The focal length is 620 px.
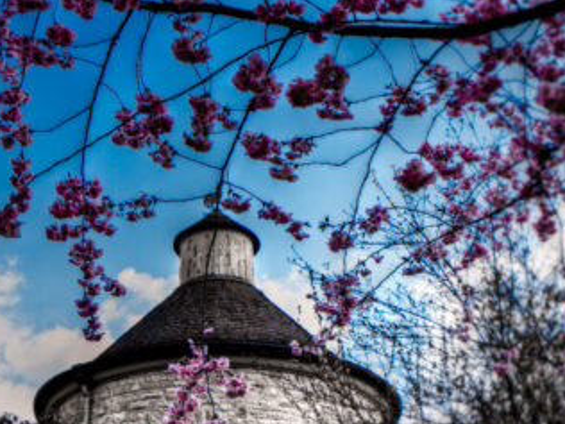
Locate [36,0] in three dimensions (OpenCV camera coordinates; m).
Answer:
(-2.29, -1.97, 5.49)

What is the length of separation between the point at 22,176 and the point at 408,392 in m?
4.63

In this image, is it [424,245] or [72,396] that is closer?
[424,245]

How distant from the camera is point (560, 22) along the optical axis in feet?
17.7

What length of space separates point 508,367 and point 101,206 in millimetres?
4435

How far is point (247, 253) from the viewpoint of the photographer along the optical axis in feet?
55.8

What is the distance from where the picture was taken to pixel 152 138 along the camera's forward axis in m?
6.53

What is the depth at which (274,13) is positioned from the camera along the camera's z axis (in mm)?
5459

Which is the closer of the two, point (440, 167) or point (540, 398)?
point (540, 398)

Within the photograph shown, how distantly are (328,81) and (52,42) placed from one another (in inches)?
109

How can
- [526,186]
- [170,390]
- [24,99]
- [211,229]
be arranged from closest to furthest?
[526,186]
[24,99]
[170,390]
[211,229]

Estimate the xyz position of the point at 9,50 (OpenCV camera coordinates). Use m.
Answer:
(-2.84, -1.68, 6.11)

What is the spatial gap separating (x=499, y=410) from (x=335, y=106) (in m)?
3.16

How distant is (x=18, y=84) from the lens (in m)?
6.39

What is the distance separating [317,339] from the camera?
790cm

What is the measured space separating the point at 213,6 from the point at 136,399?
8.28 metres

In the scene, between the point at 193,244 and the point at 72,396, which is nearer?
the point at 72,396

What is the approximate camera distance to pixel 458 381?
20.0 feet

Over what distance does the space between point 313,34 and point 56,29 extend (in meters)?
2.60

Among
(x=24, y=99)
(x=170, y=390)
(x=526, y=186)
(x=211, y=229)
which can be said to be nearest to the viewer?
(x=526, y=186)

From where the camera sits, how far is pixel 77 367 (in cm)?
1181

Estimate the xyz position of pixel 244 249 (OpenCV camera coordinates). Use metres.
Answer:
(-1.09, 1.02, 16.95)

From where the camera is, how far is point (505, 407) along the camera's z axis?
5.66m
